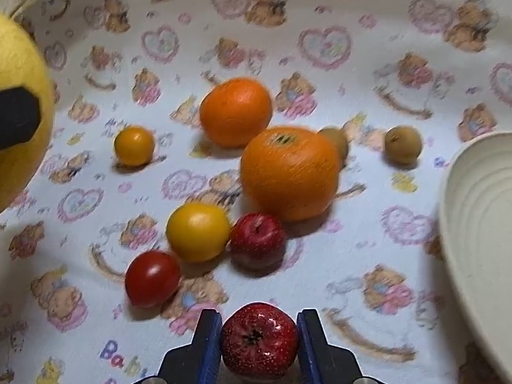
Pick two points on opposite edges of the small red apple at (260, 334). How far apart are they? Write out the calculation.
Real size: about 2.5 cm
Endpoints: (251, 379), (267, 303)
Size in pixels = sqrt((267 - 251)^2 + (379 - 303)^2) = 78 px
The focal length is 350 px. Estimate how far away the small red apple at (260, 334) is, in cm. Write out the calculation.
Depth = focal length * real size / size in pixels = 350 * 2.5 / 78 = 11.2 cm
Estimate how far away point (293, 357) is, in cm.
10.7
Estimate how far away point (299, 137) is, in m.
0.16
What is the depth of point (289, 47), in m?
0.22
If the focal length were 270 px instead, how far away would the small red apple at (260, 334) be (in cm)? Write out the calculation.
Depth = focal length * real size / size in pixels = 270 * 2.5 / 78 = 8.7 cm
